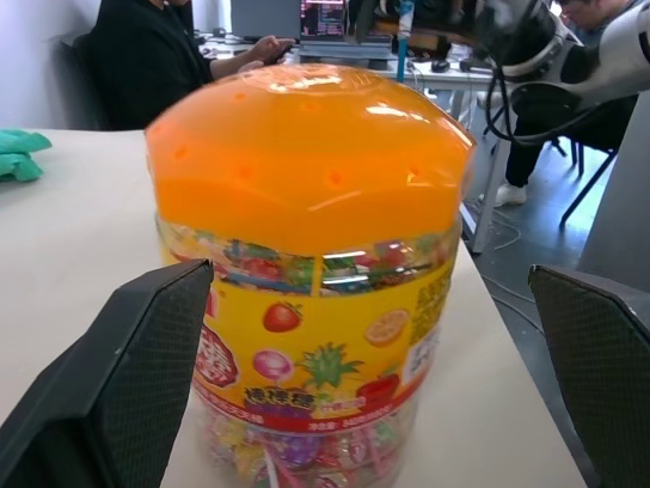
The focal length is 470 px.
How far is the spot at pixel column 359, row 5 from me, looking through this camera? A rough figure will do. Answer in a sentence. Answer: The spot at pixel column 359, row 5 lies at roughly 12 in from the camera.
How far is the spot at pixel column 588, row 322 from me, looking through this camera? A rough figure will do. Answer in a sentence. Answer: The spot at pixel column 588, row 322 lies at roughly 3 in from the camera.
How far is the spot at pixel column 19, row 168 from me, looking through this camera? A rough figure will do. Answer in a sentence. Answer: The spot at pixel column 19, row 168 lies at roughly 23 in from the camera.
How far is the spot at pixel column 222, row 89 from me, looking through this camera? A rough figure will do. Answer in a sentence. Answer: The spot at pixel column 222, row 89 lies at roughly 7 in from the camera.
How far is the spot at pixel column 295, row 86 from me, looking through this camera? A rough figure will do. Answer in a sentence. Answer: The spot at pixel column 295, row 86 lies at roughly 7 in from the camera.
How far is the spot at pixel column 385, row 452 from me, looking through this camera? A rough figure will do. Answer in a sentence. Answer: The spot at pixel column 385, row 452 lies at roughly 9 in from the camera.
